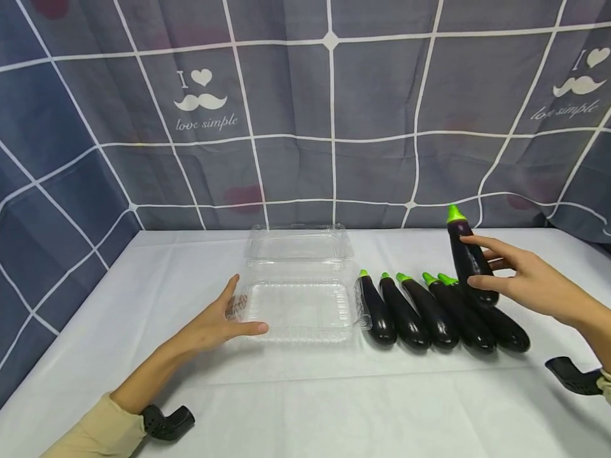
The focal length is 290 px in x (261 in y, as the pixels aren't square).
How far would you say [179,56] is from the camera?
45.6 cm

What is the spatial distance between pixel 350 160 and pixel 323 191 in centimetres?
10.0

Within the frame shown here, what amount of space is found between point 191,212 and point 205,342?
392 mm

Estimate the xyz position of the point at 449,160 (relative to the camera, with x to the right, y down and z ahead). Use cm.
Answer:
(27.8, -14.7, 59.4)

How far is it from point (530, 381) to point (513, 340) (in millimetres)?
55

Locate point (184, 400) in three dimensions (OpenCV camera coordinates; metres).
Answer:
(-0.162, 0.254, 0.380)

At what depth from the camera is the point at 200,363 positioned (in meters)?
0.421

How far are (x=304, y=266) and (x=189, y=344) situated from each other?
0.283 meters

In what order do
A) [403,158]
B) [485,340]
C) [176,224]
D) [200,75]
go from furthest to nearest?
[176,224] > [403,158] > [200,75] > [485,340]

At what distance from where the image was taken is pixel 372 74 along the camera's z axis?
46.7 cm

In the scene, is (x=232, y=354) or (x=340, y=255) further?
(x=340, y=255)

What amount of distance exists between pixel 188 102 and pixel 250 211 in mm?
275

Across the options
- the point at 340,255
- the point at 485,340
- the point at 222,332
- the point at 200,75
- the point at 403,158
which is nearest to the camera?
the point at 222,332

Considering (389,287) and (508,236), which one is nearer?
(389,287)

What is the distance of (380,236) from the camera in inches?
27.36

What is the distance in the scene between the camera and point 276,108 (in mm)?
515

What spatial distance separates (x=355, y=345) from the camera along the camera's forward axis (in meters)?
0.451

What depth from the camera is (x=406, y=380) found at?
41.2 cm

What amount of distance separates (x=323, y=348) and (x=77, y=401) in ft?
1.163

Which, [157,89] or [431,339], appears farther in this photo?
[157,89]

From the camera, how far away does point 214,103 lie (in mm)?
504

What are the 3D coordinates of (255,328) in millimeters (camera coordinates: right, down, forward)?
(-70, 152, 399)

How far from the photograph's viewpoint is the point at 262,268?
22.72 inches
